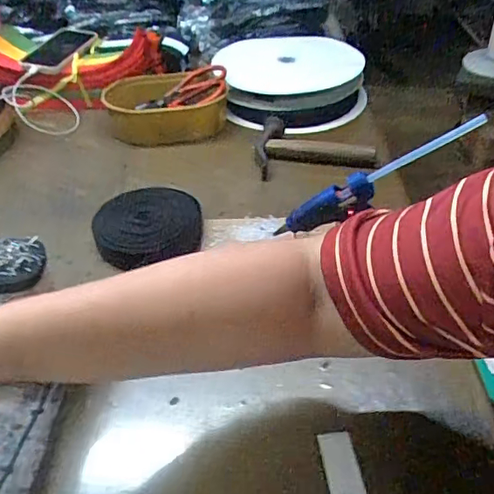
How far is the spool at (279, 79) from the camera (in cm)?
91.7
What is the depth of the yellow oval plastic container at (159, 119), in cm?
81.9
